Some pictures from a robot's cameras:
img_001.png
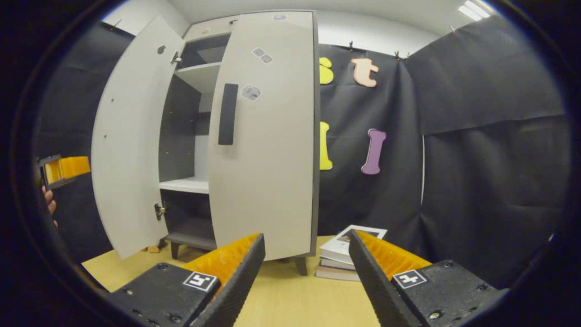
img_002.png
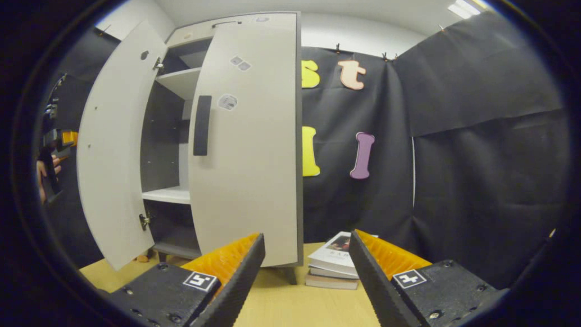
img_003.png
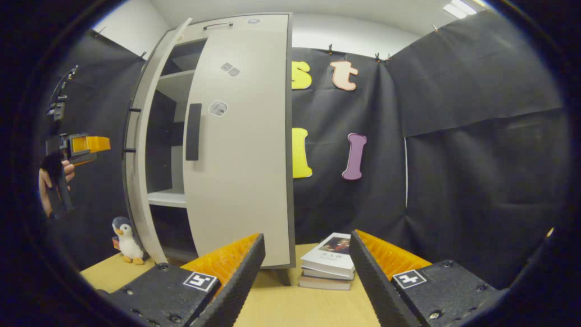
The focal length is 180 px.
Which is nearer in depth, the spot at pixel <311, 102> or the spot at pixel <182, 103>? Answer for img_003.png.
The spot at pixel <182, 103>
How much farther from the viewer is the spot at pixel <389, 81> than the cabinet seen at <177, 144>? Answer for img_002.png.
26.6 centimetres
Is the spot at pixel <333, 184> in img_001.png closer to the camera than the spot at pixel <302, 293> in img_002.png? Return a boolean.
False
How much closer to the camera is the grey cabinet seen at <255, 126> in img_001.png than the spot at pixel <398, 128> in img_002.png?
48.9 centimetres
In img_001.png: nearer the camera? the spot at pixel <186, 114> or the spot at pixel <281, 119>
The spot at pixel <281, 119>
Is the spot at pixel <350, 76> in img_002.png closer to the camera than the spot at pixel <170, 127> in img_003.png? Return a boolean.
False
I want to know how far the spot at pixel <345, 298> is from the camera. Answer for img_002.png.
40.2 centimetres
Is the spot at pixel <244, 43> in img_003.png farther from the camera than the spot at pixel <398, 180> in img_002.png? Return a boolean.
False
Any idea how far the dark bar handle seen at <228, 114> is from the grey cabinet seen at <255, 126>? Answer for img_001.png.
7.8 centimetres
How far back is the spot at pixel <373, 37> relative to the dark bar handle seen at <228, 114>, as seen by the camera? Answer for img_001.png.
55.1 centimetres
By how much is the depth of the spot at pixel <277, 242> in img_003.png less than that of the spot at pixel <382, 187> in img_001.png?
51.3 centimetres
